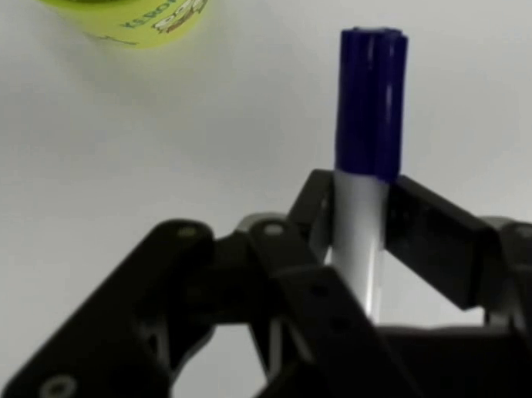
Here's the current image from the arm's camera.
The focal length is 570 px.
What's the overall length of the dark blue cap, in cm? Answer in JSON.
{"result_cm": 3.9}

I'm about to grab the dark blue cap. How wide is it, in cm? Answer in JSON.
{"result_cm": 1.7}

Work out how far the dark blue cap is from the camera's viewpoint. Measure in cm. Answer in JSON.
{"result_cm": 15.1}

